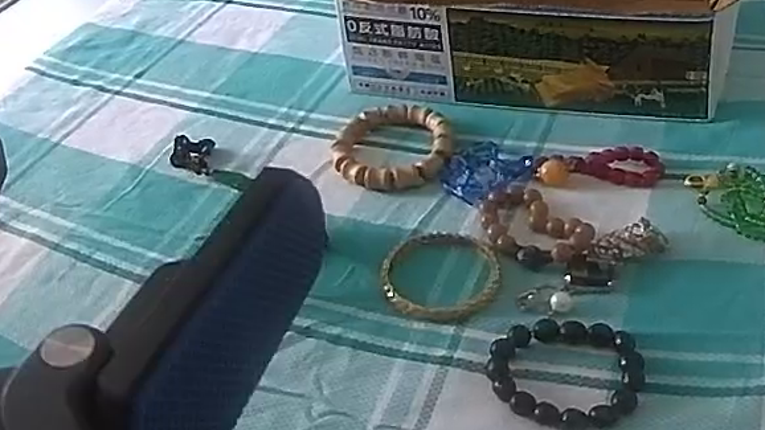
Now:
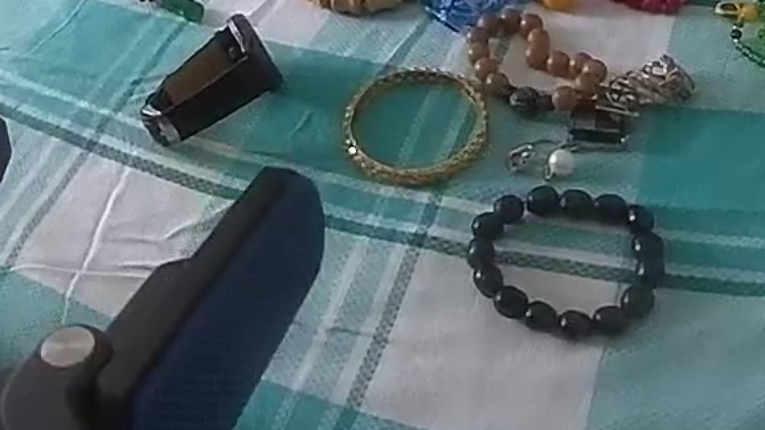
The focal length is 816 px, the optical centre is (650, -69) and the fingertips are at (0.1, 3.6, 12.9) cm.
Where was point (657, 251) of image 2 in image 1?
[639, 366]
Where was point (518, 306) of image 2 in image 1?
[528, 406]
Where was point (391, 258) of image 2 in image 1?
[425, 374]
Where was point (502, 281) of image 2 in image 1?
[515, 388]
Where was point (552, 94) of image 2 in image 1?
[551, 250]
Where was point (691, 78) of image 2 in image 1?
[665, 236]
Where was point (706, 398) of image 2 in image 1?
out of view
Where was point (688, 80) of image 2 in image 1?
[663, 237]
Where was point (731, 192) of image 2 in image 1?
[699, 320]
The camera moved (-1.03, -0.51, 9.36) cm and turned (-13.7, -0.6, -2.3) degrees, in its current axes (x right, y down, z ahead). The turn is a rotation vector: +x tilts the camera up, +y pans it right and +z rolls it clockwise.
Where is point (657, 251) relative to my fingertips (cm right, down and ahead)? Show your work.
Same point in image 1: (639, 366)
Lens distortion: too large to triangulate
Depth: about 29.4 cm
Right of the camera: about 0.2 cm
Down from the camera: about 12.2 cm
Offset = (right, down, depth) - fingertips = (0.2, 12.2, 29.4) - (0.1, 3.6, 12.9) = (0.1, 8.6, 16.5) cm
Between the fingers? no
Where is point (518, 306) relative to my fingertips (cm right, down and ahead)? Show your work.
Same point in image 1: (528, 406)
Lens distortion: too large to triangulate
Depth: about 26.9 cm
Right of the camera: about -4.8 cm
Down from the camera: about 13.5 cm
Offset = (right, down, depth) - fingertips = (-4.8, 13.5, 26.9) - (0.1, 3.6, 12.9) = (-4.9, 9.9, 14.0) cm
Between the fingers? no
